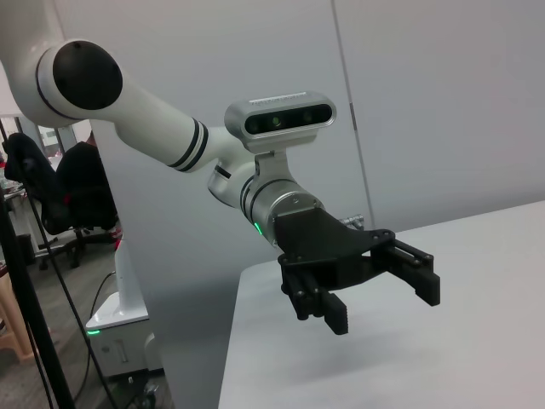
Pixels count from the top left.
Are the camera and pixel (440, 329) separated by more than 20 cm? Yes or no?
Yes.

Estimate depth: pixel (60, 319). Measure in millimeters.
2680 mm.

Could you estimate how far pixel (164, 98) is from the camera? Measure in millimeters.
827 mm.

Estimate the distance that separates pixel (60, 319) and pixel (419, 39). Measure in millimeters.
2457 mm.

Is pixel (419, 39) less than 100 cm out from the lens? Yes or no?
Yes.

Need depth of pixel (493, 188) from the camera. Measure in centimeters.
86.4 cm.

